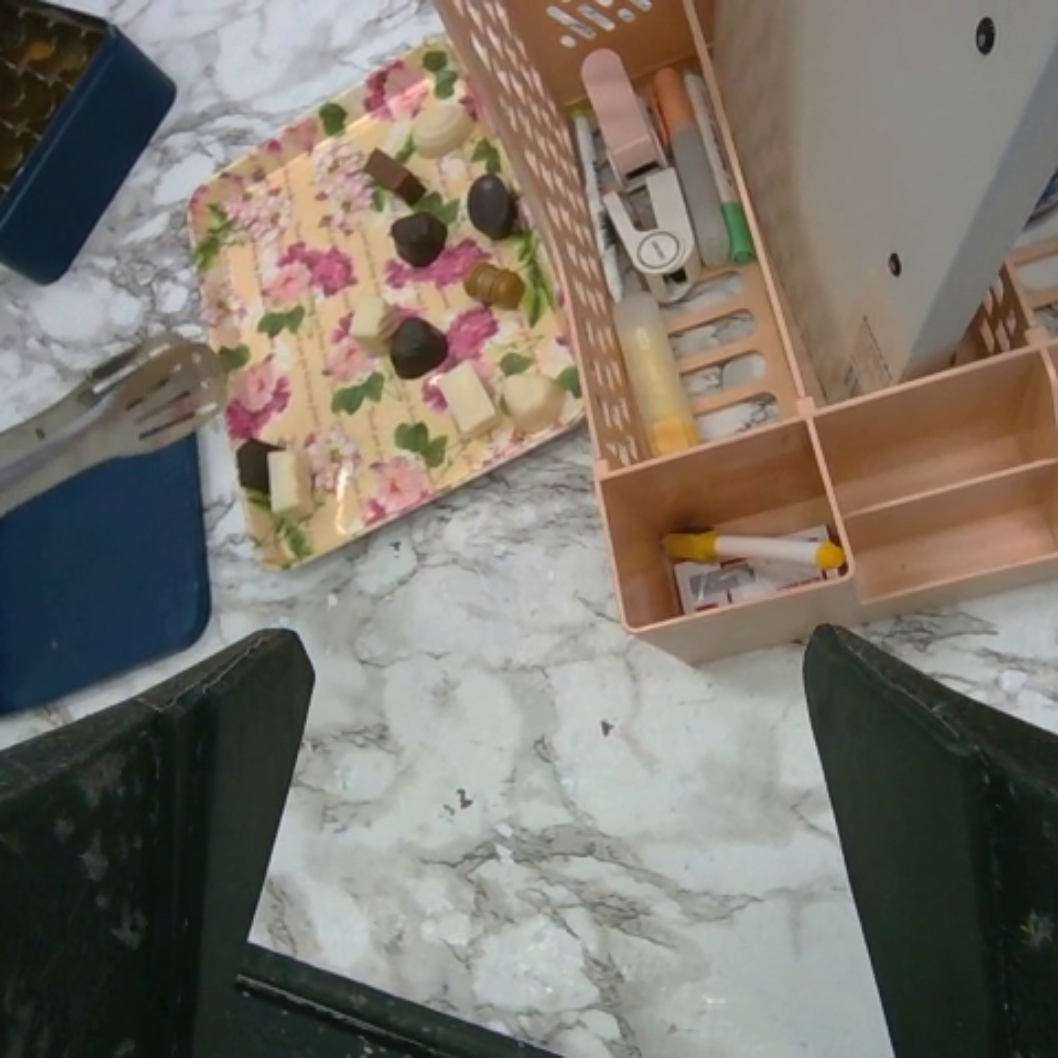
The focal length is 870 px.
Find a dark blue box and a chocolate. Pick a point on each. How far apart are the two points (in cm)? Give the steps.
Dark blue box: at (38, 109), depth ≈ 62.1 cm
Chocolate: at (415, 347), depth ≈ 46.8 cm
Offset across the image ≈ 37.0 cm
Depth offset = 62.1 − 46.8 = 15.3 cm
Distance = √(offset across the image² + depth offset²) = √(37.0² + 15.3²) = 40.0 cm
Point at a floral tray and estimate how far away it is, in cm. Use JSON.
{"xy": [287, 225], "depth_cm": 55.3}
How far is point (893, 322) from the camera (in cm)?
30.0
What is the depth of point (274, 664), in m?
0.133
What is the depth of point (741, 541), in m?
0.349
